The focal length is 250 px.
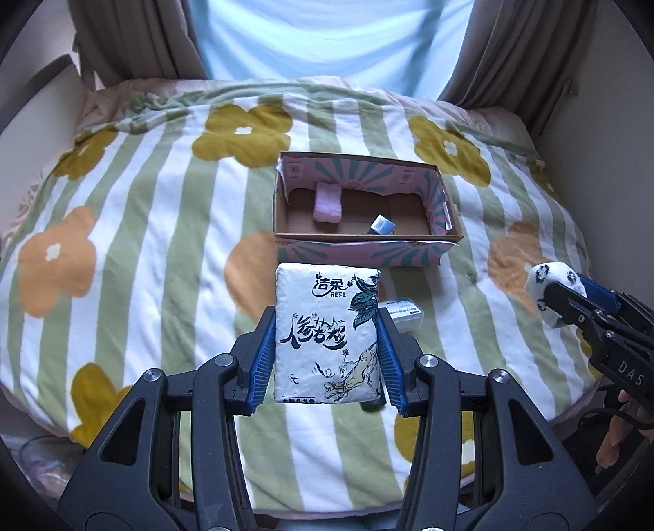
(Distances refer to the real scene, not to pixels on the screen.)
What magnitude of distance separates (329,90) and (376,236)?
0.528 meters

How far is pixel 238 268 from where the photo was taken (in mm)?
414

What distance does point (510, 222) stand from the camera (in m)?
0.528

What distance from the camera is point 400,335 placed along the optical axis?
0.309 ft

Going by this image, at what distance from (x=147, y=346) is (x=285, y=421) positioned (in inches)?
9.95

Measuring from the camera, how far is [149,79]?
1.992ft

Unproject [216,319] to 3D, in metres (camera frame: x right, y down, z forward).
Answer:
(-0.175, 0.109, 0.360)

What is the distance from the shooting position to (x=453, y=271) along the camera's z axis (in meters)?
0.477

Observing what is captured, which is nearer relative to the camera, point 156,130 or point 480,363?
point 480,363

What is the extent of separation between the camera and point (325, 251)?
40.1cm

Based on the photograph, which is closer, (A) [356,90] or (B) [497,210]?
(B) [497,210]

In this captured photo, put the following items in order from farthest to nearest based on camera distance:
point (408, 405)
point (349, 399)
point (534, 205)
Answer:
point (534, 205), point (349, 399), point (408, 405)

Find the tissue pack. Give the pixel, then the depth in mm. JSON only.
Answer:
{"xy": [327, 333], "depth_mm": 101}

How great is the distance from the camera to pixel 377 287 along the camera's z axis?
0.111 m

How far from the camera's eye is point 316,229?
18.67 inches

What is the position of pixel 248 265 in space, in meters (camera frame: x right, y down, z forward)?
(-0.136, 0.026, 0.421)

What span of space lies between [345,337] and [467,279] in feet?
1.568

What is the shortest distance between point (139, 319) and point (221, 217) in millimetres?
247
